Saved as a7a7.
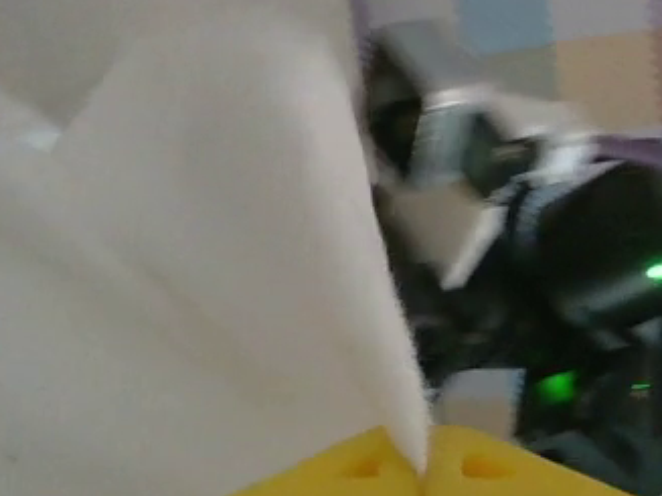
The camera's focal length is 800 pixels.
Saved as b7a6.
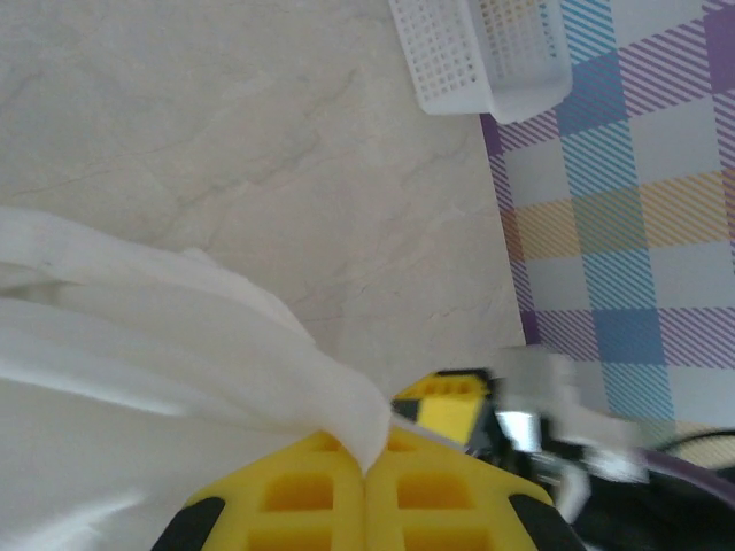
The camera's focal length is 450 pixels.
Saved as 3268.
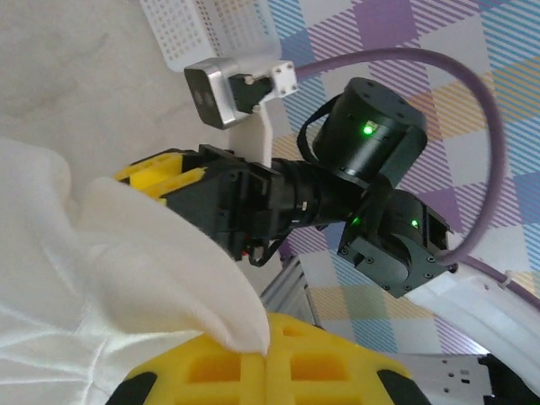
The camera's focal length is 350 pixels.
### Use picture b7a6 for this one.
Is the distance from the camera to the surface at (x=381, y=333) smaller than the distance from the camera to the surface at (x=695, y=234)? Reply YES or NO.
YES

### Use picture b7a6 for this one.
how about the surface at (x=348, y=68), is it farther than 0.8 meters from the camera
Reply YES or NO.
NO

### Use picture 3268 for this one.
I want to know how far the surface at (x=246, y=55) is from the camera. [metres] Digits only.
0.639

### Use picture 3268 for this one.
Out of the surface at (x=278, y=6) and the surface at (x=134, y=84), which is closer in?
surface at (x=134, y=84)

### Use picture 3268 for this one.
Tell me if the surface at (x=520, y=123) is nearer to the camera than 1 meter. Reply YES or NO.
YES

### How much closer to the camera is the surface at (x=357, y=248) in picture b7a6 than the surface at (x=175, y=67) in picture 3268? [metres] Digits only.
0.083

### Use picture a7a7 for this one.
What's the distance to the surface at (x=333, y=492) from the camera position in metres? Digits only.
0.077

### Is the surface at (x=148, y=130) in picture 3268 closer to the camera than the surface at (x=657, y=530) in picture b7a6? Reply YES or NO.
NO

